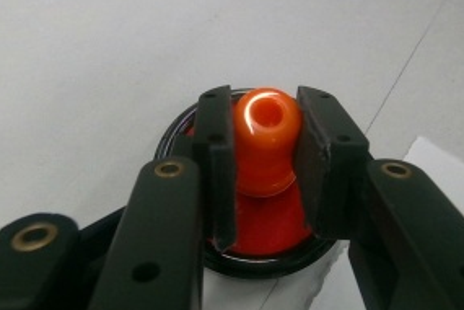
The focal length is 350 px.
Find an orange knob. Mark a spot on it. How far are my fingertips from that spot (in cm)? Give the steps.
Where the fingertips would meet: pixel (255, 136), depth ≈ 10.8 cm
Orange knob: pixel (266, 110), depth ≈ 10.4 cm
Ahead = object depth − fingertip depth = 10.4 − 10.8 = -0.4 cm
Right of the fingertips ≈ 0.3 cm
Down from the fingertips ≈ -0.8 cm
Distance = √(ahead² + right² + down²) = √((-0.4)² + 0.3² + (-0.8)²) = 0.9 cm
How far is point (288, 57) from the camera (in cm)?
15.8
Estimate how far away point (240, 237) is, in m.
0.11
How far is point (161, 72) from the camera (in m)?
0.15
